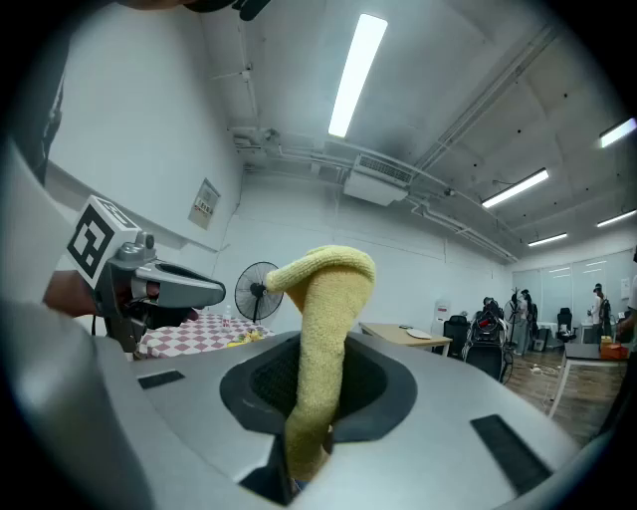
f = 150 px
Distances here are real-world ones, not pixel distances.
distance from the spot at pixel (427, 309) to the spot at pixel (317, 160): 339 centimeters
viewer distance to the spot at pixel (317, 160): 211 centimeters
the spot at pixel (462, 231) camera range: 252 centimeters
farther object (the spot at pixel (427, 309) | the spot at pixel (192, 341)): the spot at pixel (427, 309)
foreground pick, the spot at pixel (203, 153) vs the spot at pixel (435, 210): the spot at pixel (203, 153)
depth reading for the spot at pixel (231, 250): 215 centimeters
